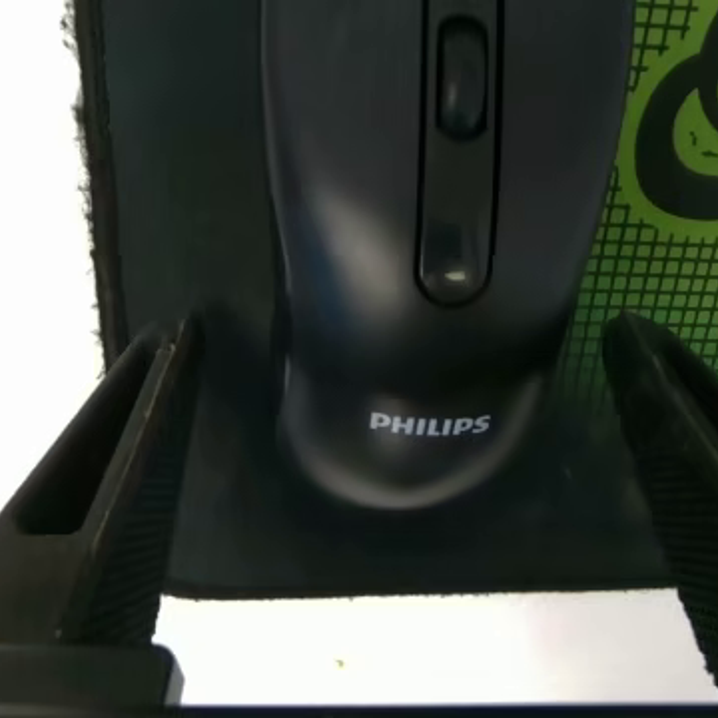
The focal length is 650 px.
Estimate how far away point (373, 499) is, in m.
0.117
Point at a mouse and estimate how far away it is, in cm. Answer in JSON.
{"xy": [431, 220], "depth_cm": 9.2}
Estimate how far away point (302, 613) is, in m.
0.167
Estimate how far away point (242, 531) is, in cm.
15.5
